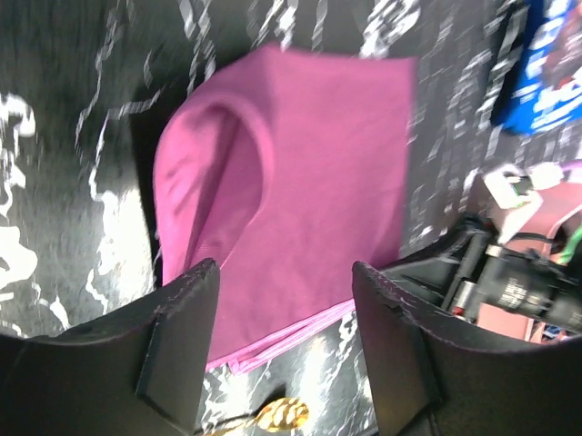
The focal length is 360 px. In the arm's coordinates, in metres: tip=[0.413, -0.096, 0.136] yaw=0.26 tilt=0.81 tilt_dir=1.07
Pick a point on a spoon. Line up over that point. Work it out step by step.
Spoon: pixel (284, 413)
Spot straight below the gripper: (182, 202)
Offset right in the picture: about 0.083 m
Offset up in the picture: about -0.232 m
Picture right, in the arm's axes = (cos(yaw), sin(yaw)) = (cos(0.26), sin(0.26)) = (0.966, 0.257)
Picture up, in the arm's axes = (-sin(yaw), cos(yaw)) = (-0.257, 0.966)
Move = offset right * picture right + offset up * picture up = 0.083 * (0.966, 0.257) + (-0.232) * (-0.257, 0.966) = (0.140, -0.203) m
New position = tip + move = (0.413, -0.096) + (0.140, -0.203) = (0.553, -0.299) m
Distance to move = sqrt(0.140^2 + (-0.203)^2) = 0.247 m
Lined up before moving (within 0.02 m)? 0.247 >= 0.02, so no
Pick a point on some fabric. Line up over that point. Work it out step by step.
Fabric: pixel (285, 145)
Spot straight below the gripper: (182, 202)
Offset right in the picture: about 0.085 m
Offset up in the picture: about 0.034 m
Picture right, in the arm's axes = (cos(yaw), sin(yaw)) = (cos(0.26), sin(0.26)) = (0.966, 0.257)
Picture up, in the arm's axes = (-sin(yaw), cos(yaw)) = (-0.257, 0.966)
Move = offset right * picture right + offset up * picture up = 0.085 * (0.966, 0.257) + 0.034 * (-0.257, 0.966) = (0.073, 0.055) m
New position = tip + move = (0.413, -0.096) + (0.073, 0.055) = (0.486, -0.041) m
Distance to move = sqrt(0.073^2 + 0.055^2) = 0.091 m
Lined up before moving (within 0.02 m)? 0.091 >= 0.02, so no
